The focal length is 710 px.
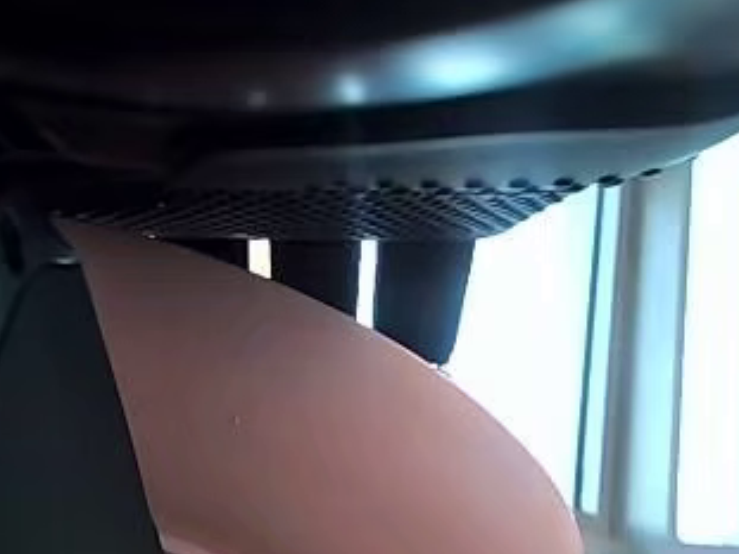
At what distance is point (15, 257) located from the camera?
52mm

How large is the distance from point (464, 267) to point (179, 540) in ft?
0.218

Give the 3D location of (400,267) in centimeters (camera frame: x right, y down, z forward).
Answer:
(0.5, -0.1, 12.0)

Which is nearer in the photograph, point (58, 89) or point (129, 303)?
point (58, 89)

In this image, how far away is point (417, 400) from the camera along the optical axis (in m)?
0.092

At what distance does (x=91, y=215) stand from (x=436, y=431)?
5.0 centimetres

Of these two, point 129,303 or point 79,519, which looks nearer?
point 79,519

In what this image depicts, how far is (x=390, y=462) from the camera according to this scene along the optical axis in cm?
9.0

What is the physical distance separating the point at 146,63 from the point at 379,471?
0.058 m

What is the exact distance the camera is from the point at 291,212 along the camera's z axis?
7.5 cm

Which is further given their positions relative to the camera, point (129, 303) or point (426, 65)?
point (129, 303)

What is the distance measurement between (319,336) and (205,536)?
0.028 meters

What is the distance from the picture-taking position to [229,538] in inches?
3.24

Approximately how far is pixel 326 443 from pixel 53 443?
0.038 metres

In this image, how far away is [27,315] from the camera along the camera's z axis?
5.2 cm

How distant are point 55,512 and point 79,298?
0.018 m

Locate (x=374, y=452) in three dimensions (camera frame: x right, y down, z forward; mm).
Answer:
(1, 22, 89)

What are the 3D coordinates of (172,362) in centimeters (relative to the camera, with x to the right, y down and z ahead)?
(-2.3, 1.0, 8.1)

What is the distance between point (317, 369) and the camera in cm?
8.7

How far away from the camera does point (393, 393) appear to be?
9.0cm

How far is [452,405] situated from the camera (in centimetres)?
9.5
